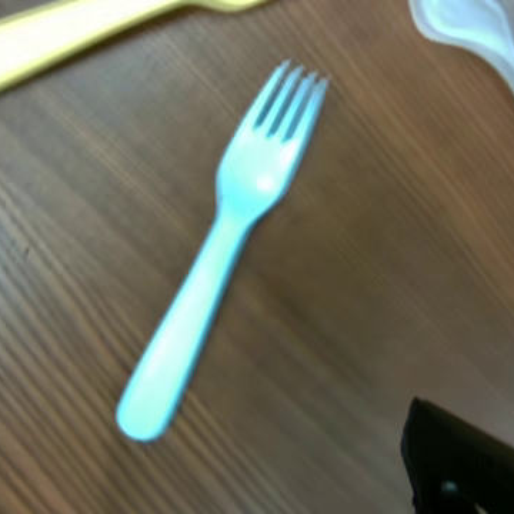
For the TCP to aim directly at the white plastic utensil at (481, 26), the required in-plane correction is 4 inches to the right and 3 inches up.
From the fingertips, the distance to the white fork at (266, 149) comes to 4 inches.
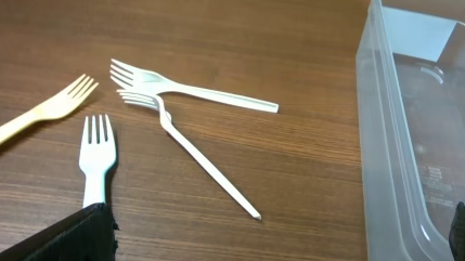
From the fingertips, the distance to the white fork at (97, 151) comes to 9 inches.
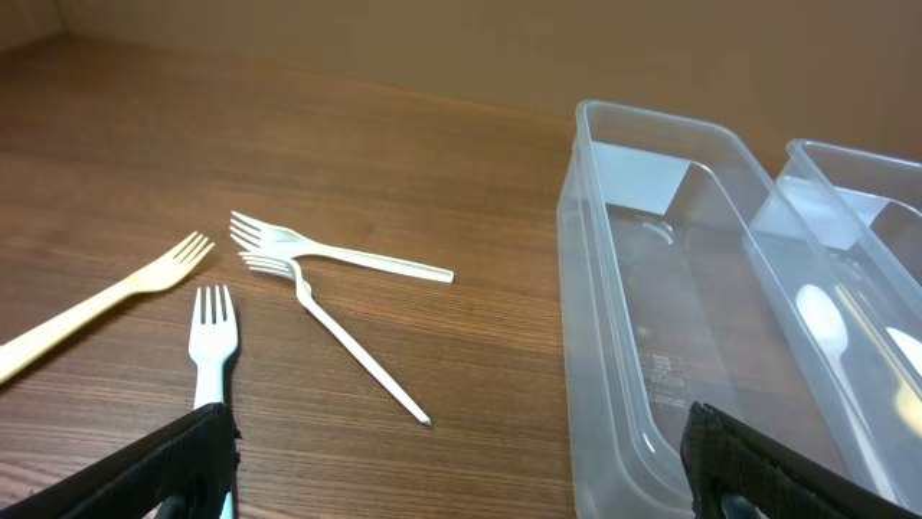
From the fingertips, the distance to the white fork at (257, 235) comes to 12 inches.
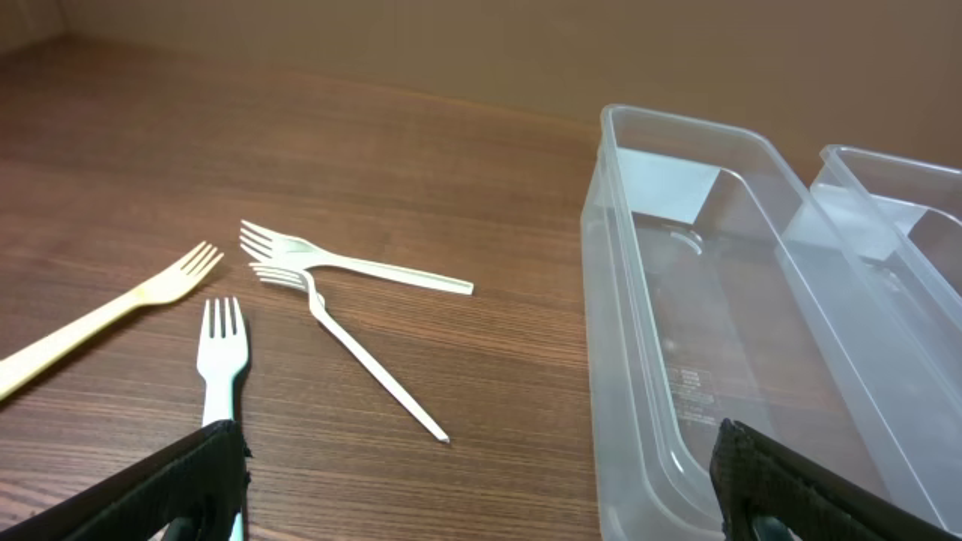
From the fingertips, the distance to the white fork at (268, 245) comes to 12 inches.
